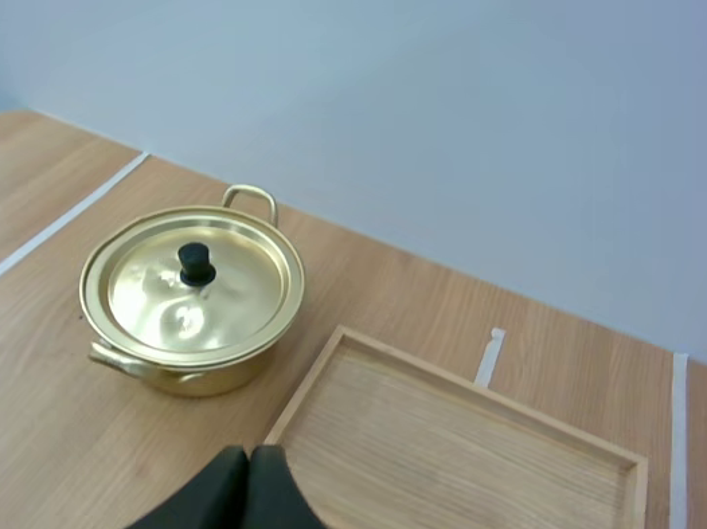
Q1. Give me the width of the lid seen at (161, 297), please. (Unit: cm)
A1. 16.5

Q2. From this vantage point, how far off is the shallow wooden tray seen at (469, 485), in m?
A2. 0.379

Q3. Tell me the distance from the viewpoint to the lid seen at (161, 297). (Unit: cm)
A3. 38.6

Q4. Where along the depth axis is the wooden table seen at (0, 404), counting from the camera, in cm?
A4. 39.9

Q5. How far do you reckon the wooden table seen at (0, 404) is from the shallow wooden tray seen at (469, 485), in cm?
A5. 36.0

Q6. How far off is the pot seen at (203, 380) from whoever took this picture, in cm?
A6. 38.4

